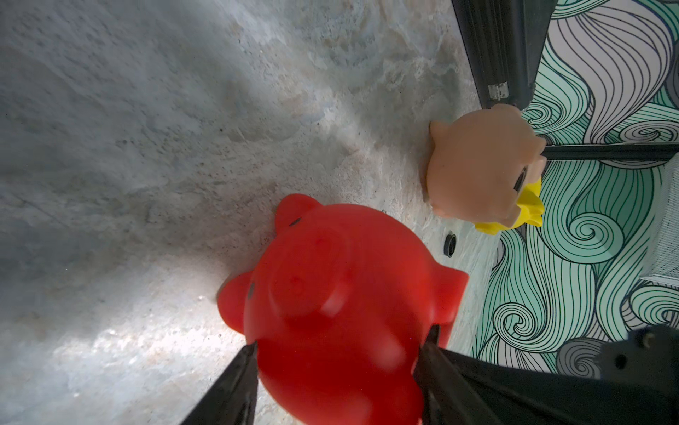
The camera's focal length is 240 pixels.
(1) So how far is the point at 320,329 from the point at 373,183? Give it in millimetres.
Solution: about 161 millimetres
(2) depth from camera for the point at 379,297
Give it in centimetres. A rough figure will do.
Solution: about 9 centimetres
